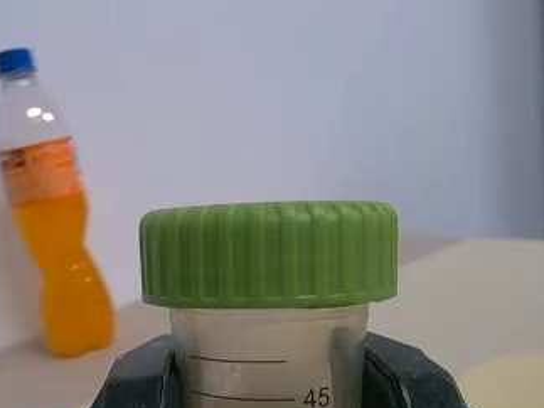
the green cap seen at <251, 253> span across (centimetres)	1.2
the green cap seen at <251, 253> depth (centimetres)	7.5
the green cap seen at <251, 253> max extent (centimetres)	3.1
